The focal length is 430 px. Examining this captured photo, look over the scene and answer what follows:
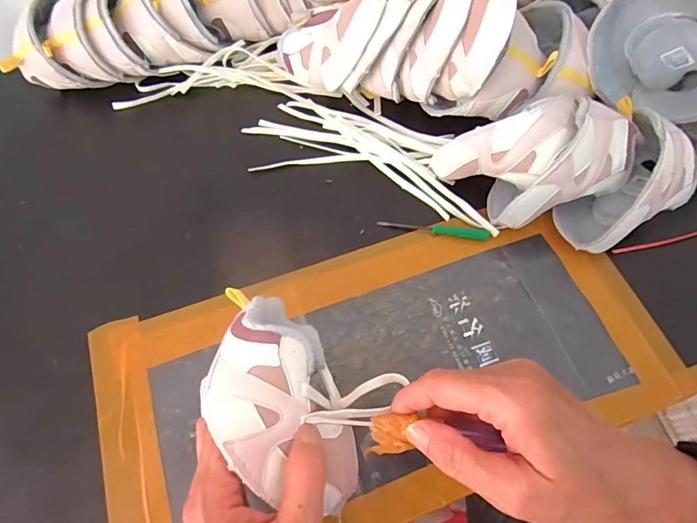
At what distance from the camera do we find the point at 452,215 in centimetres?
40.2

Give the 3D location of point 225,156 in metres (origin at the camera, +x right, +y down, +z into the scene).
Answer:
(-0.125, -0.106, 0.442)

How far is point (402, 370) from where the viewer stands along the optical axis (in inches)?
13.43

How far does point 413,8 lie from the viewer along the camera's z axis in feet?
1.249

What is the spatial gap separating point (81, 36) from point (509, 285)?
0.484 m

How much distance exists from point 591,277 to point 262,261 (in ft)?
0.948

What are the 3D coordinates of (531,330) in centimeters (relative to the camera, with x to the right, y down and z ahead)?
(14.7, 5.6, 35.0)

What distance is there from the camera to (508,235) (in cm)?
39.0

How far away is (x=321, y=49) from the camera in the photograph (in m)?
0.413

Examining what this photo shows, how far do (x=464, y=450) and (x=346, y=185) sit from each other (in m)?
0.277

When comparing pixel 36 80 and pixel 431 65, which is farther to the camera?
pixel 36 80

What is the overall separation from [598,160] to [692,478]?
0.752ft

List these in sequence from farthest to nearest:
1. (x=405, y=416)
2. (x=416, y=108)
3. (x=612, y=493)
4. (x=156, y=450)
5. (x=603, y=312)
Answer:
(x=416, y=108) → (x=603, y=312) → (x=156, y=450) → (x=405, y=416) → (x=612, y=493)

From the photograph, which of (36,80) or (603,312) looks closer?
(603,312)

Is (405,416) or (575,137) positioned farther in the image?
(575,137)

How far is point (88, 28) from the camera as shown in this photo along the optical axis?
1.453ft

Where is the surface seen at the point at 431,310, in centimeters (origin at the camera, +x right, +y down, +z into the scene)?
(7.0, 4.1, 36.3)

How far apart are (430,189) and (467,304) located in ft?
0.387

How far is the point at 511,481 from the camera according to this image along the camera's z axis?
0.200 m

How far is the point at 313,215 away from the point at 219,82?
206mm

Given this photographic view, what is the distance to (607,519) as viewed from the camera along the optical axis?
197 mm

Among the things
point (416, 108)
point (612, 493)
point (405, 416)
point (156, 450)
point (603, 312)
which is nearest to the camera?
point (612, 493)

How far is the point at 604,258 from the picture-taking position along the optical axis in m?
0.379
